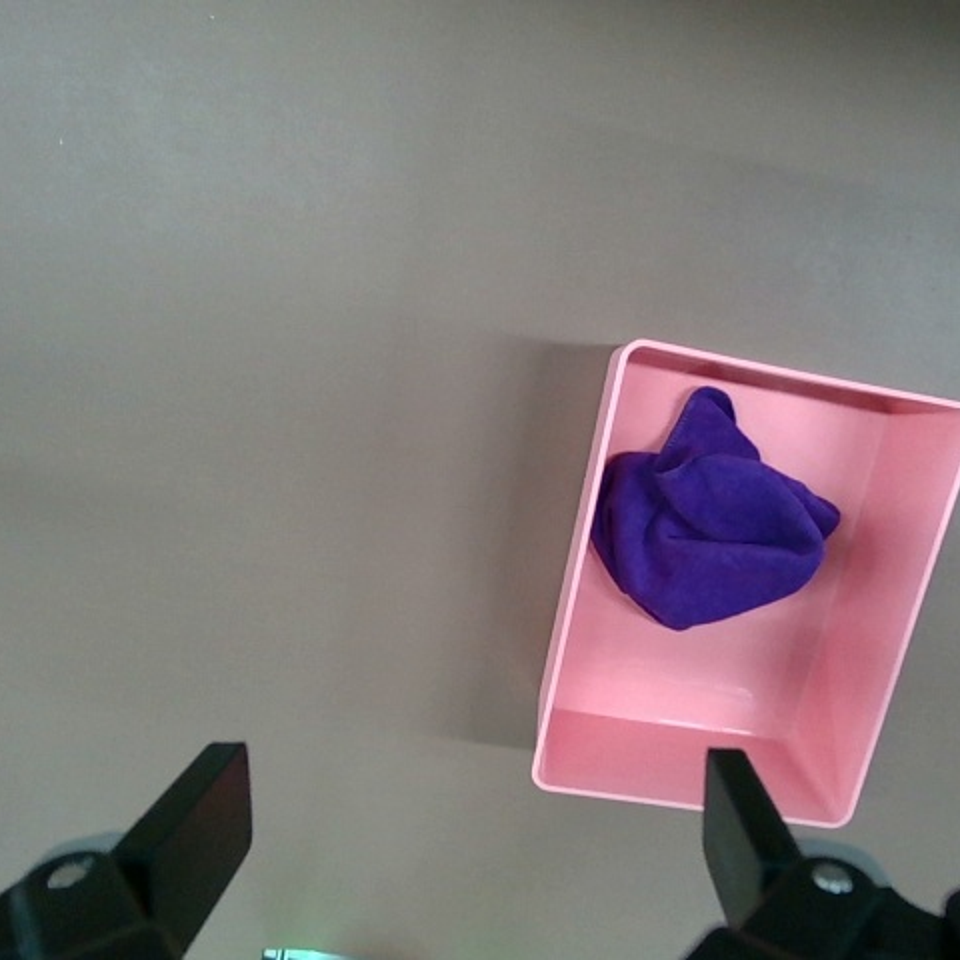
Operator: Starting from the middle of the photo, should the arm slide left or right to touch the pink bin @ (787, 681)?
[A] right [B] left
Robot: A
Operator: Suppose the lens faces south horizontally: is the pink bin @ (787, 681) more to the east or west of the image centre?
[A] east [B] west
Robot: B
